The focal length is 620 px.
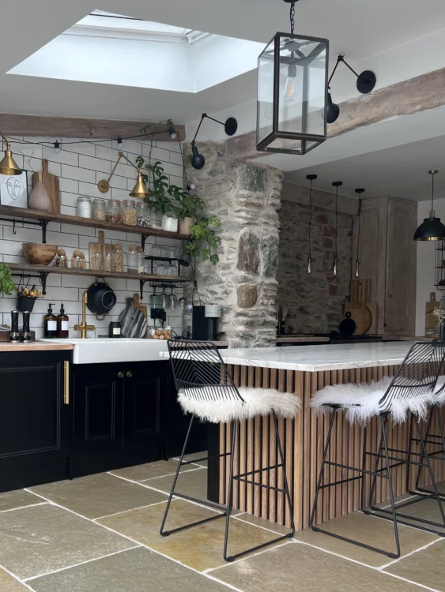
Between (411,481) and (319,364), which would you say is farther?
(411,481)

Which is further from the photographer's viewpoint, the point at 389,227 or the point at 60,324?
the point at 389,227

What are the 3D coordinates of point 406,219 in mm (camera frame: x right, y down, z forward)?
(2422, -996, 8332)

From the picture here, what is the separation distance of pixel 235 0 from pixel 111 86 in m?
1.35

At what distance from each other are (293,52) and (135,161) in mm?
2872

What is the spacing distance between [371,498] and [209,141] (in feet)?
11.0

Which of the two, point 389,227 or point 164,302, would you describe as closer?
point 164,302

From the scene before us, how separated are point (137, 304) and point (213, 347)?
8.67 ft

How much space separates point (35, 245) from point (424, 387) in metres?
2.94

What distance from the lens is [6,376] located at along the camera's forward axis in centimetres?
384

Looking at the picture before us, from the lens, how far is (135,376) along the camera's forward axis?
4531 millimetres

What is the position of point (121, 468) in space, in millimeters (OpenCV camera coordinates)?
(-741, 1264, 4466)

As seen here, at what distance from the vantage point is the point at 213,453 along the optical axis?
11.9 ft

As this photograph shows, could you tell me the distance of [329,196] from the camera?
7.85 meters

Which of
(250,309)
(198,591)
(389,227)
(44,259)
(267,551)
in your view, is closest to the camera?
(198,591)

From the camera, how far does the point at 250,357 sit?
10.6ft

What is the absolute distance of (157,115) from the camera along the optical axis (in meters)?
5.28

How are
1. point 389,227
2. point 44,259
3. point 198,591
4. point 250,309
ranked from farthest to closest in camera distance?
point 389,227
point 250,309
point 44,259
point 198,591

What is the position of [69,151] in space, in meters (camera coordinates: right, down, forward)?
(-1.23, -1.17, 5.08)

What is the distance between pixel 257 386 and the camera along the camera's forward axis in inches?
138

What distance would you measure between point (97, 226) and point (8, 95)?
1175 millimetres

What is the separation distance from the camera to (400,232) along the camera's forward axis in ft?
26.9

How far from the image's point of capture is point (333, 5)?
11.4 ft
